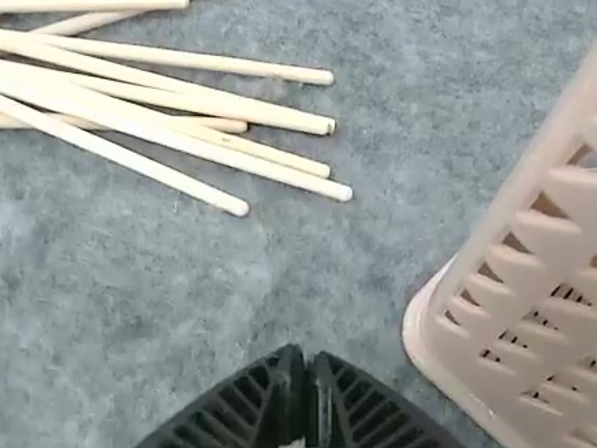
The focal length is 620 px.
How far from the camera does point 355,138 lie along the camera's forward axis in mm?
234

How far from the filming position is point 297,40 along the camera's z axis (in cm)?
25.3

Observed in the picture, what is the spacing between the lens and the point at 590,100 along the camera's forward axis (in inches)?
3.90

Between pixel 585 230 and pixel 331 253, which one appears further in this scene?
pixel 331 253

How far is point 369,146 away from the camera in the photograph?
233mm

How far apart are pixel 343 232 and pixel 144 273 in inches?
2.67

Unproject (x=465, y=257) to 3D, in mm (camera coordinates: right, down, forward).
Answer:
(43, 9, 156)

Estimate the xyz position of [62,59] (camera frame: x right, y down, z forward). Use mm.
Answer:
(-85, -59, 234)

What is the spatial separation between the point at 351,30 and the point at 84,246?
137mm

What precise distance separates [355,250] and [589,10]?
0.164 m

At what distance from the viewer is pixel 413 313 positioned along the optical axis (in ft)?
0.663

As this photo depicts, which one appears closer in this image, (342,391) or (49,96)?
(342,391)

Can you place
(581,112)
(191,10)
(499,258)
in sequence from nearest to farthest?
1. (581,112)
2. (499,258)
3. (191,10)

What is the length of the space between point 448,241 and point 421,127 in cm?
4.9

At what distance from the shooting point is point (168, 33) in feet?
0.817

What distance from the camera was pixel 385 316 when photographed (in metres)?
0.203

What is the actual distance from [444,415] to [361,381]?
85 mm

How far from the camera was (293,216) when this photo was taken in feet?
0.710

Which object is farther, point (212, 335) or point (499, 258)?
point (212, 335)

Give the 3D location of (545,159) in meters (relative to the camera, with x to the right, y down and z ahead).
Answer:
(0.046, -0.012, 0.113)

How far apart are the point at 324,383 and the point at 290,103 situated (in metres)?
0.142

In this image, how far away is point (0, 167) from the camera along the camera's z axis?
0.711 ft

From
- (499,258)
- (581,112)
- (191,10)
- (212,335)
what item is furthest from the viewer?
(191,10)
